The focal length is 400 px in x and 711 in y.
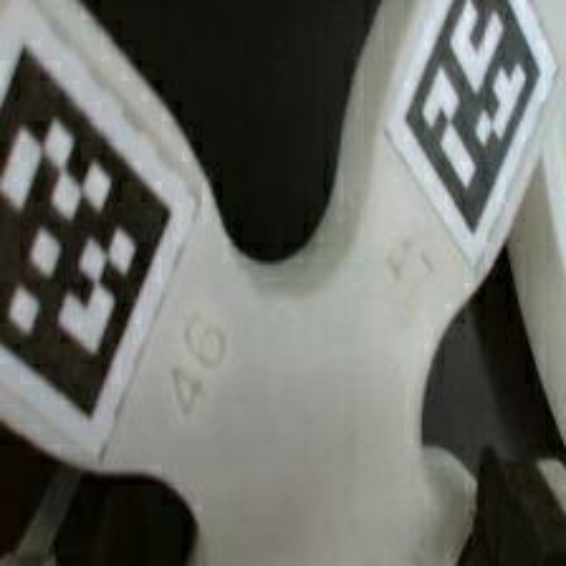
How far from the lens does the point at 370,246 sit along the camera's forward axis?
6.1cm

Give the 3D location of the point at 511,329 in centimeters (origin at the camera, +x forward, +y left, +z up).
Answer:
(11.5, -6.4, -0.8)

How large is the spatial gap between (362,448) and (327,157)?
0.185ft

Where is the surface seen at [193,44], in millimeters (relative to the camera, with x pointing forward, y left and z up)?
(111, 26, 37)

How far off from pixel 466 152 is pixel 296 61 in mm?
63

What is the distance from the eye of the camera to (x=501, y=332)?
0.375 ft

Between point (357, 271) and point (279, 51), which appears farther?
point (279, 51)

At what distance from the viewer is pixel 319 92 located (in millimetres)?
114

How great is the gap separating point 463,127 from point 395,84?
0.012 meters

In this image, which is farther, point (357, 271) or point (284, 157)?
point (284, 157)

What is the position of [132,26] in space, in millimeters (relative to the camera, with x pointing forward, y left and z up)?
(110, 42, 39)

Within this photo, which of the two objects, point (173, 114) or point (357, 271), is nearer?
point (357, 271)

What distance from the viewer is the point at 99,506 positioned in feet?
0.227

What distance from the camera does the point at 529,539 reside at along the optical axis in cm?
6.8

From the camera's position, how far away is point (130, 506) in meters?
0.077

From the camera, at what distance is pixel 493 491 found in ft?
0.255

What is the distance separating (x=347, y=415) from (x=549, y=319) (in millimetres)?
74

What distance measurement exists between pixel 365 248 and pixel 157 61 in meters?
0.075

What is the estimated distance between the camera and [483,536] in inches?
3.17

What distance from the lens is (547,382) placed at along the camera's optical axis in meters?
0.112
